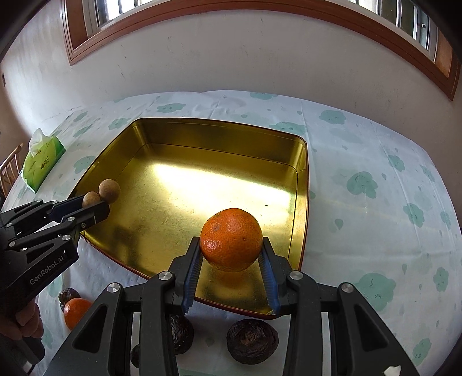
**Question:** What's the minimum gripper opening that fits around the orange at (231, 238)? Report lengths in m. Format: JSON
**Answer:** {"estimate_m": 0.037}

